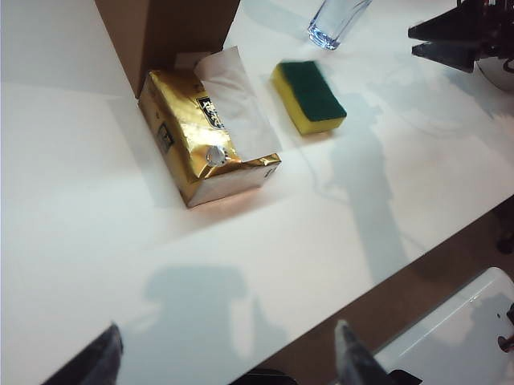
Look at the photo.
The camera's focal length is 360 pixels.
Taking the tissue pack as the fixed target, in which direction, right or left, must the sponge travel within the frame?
Left.
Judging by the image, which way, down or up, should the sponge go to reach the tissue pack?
Down.
